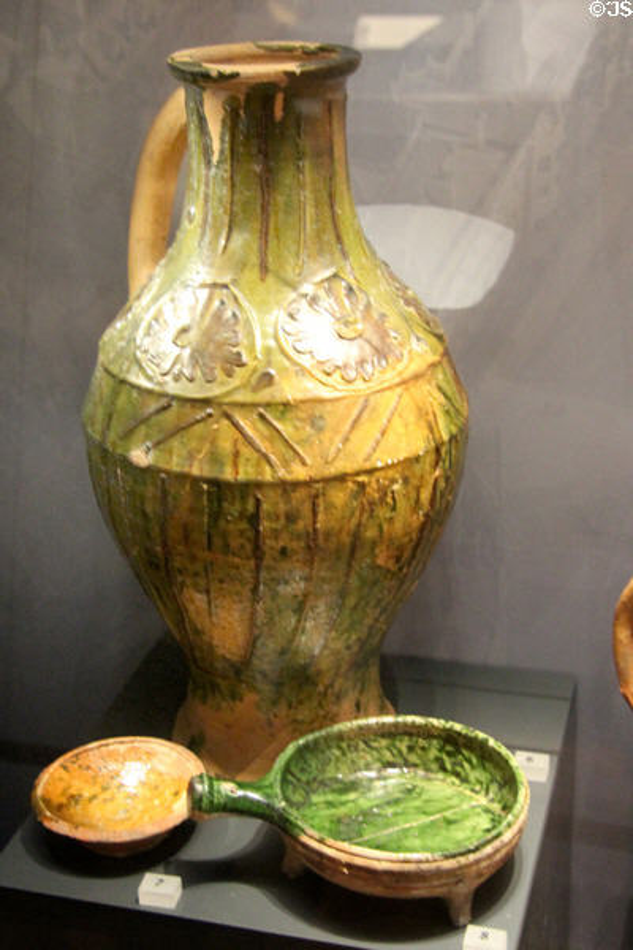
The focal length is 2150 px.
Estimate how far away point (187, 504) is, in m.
1.058
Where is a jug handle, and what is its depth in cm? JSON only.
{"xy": [155, 190], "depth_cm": 114.9}
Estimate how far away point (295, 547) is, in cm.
105.9
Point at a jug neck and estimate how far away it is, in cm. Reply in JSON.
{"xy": [269, 173], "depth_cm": 105.5}
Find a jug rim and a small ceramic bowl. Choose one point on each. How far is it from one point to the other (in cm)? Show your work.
Jug rim: at (263, 62), depth ≈ 109.5 cm
Small ceramic bowl: at (116, 792), depth ≈ 111.1 cm
Gap across the image ≈ 38.2 cm
Depth gap = 111.1 - 109.5 = 1.6 cm
Straight-line distance = √(gap across the image² + depth gap²) = √(38.2² + 1.6²) = 38.2 cm
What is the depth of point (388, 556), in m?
1.084
